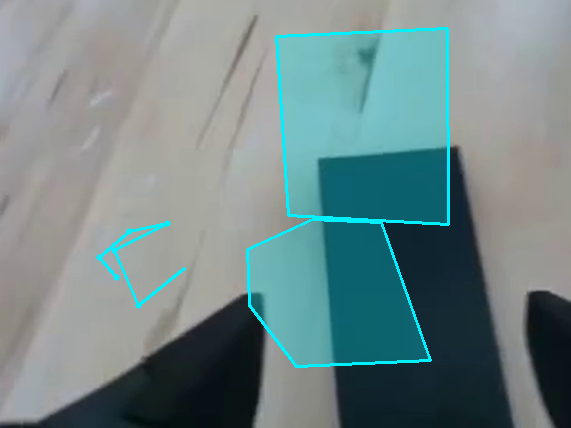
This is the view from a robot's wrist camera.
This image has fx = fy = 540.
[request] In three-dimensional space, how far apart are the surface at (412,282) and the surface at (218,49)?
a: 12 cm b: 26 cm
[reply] a
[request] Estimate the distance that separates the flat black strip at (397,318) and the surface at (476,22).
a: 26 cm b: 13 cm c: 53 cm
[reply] b
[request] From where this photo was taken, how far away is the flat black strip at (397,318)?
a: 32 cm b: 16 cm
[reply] b
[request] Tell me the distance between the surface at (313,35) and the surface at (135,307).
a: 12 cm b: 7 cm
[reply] a
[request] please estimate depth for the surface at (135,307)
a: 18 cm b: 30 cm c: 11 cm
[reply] a
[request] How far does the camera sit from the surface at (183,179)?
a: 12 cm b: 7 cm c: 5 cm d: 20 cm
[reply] d
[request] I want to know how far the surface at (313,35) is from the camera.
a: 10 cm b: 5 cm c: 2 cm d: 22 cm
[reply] d
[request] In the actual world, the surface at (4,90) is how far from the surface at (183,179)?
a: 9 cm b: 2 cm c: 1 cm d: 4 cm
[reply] a
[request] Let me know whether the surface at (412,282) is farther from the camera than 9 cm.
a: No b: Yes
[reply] b
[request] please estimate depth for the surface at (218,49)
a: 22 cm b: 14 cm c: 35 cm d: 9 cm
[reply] a
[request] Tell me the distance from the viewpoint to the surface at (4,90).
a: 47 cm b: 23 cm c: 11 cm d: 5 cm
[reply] b
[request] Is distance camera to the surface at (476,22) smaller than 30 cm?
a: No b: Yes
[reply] b
